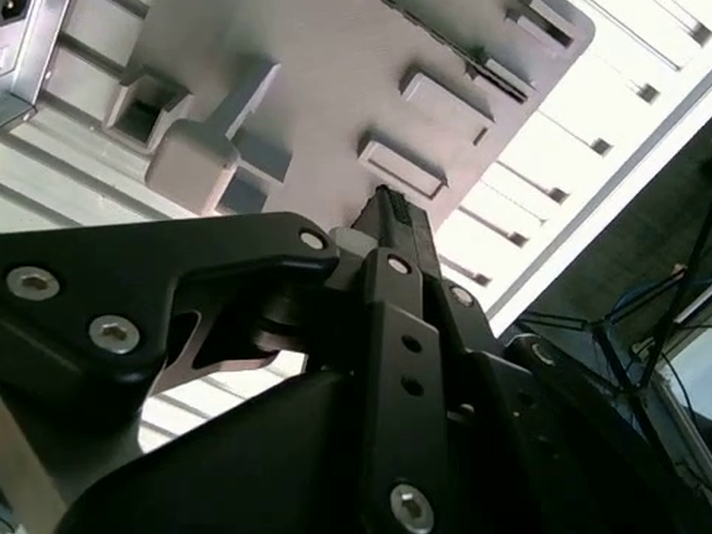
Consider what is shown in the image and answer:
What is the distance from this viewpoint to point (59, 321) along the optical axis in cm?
7.4

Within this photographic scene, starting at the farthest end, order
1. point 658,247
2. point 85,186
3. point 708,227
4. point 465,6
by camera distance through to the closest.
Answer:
1. point 658,247
2. point 708,227
3. point 85,186
4. point 465,6

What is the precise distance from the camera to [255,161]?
0.330 m

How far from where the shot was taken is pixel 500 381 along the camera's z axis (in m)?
0.097

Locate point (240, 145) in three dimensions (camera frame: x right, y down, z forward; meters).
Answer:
(-0.068, -0.071, 0.337)

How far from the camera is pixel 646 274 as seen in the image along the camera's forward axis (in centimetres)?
135.8

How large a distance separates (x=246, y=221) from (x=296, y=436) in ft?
0.163

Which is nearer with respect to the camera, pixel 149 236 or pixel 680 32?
pixel 149 236

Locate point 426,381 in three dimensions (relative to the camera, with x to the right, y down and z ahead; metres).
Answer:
(0.011, 0.018, 0.090)

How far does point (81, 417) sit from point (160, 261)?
0.028m

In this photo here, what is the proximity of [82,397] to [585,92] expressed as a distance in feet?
1.122

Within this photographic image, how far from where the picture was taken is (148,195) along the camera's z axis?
1.270 feet

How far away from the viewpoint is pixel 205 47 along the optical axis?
330 millimetres

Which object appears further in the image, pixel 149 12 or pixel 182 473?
pixel 149 12

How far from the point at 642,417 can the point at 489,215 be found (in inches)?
34.78

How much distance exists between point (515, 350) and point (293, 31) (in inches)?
10.26

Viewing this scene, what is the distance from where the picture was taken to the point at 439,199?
14.61 inches

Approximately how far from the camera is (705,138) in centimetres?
117.7

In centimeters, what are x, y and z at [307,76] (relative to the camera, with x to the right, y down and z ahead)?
(-2.8, -11.1, 33.6)

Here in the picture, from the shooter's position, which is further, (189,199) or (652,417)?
(652,417)

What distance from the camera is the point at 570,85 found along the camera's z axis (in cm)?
34.0

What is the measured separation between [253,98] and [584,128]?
0.203 metres

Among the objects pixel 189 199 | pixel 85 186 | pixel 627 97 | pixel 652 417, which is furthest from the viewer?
pixel 652 417
